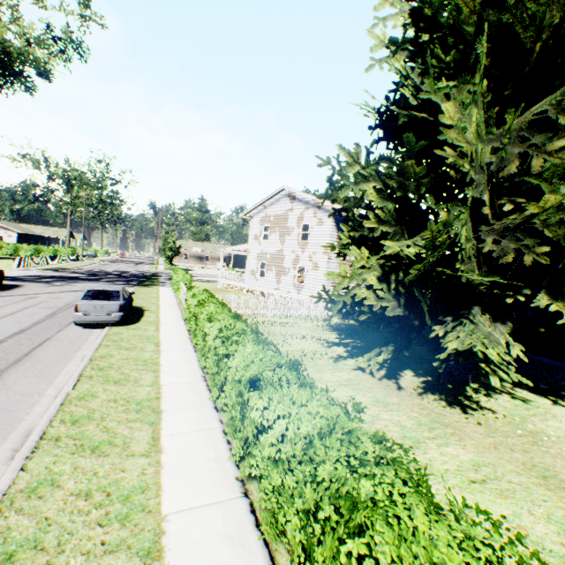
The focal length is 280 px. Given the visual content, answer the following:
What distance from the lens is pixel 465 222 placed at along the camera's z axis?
6.45 metres

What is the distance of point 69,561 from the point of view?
3061mm

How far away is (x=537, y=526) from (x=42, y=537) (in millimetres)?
6692

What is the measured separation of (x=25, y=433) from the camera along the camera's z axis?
203 inches

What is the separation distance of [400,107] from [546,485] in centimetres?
1151

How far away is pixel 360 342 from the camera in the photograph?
14.1 meters

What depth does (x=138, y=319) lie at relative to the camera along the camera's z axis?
13.9m

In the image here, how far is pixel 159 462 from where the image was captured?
4621mm

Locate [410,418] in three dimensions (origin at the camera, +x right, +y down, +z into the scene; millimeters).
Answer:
(3197, 3395, 7031)

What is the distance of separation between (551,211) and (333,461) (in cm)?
678

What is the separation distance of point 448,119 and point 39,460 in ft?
35.7

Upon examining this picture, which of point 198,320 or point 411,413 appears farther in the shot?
point 198,320

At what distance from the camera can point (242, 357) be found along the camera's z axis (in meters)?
5.23

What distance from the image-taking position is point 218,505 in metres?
3.94

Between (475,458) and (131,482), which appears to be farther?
(475,458)

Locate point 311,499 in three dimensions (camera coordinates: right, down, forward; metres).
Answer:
(0.25, 1.87, 2.43)

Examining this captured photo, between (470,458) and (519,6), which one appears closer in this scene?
(470,458)

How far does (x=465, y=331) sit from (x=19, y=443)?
9.67m

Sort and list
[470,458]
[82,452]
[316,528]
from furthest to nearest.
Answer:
[470,458], [82,452], [316,528]

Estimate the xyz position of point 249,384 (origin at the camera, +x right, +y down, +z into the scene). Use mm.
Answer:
(-575, 1771, 4906)

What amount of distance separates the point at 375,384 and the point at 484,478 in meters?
3.91

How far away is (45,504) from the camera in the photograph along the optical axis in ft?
12.1

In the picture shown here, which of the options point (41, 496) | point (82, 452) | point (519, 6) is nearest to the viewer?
point (41, 496)
